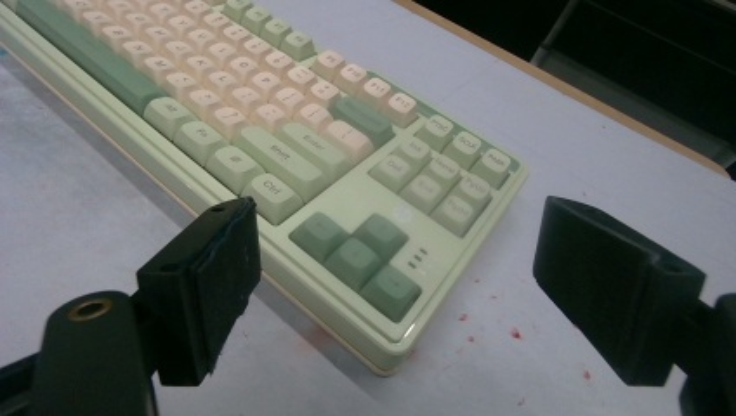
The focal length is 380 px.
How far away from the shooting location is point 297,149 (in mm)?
190

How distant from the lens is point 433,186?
7.52 inches

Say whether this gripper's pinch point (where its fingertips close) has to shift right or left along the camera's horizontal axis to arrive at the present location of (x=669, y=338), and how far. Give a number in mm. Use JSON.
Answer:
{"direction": "right", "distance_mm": 45}

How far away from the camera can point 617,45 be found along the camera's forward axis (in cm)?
135.2

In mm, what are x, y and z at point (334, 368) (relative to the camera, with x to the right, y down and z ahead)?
(-13, 64, 150)

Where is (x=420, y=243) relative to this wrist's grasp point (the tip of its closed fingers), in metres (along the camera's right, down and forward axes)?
(0.016, 0.010, 0.062)

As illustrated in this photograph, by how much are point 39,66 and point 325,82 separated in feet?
0.510

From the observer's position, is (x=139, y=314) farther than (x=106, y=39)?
No

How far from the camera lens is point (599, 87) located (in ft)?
4.737

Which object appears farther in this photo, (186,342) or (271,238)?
(271,238)

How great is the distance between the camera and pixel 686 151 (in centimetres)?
43.0

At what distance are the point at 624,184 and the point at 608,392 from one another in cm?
19.9

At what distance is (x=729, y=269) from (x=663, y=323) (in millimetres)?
298

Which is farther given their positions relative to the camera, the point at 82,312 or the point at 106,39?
the point at 106,39

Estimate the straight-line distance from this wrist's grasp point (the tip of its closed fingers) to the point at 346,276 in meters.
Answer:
0.048

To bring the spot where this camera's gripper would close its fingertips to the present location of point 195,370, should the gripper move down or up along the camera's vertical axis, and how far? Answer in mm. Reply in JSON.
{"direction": "down", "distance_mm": 23}

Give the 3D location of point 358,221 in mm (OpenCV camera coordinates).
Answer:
(-4, 6, 174)

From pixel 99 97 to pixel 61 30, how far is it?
2.18 inches

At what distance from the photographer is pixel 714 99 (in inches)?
49.98

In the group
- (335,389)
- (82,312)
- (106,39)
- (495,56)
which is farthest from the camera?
(495,56)

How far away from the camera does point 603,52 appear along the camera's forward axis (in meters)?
1.384

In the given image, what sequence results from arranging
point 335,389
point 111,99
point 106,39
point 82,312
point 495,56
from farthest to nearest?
point 495,56
point 106,39
point 111,99
point 335,389
point 82,312

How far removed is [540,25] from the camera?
1.473 m

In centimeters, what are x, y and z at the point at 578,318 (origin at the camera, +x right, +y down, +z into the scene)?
(4.6, 2.4, 8.1)

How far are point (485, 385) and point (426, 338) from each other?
0.103 ft

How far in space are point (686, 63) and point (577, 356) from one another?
1559 mm

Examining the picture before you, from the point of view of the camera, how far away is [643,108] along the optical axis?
54.91 inches
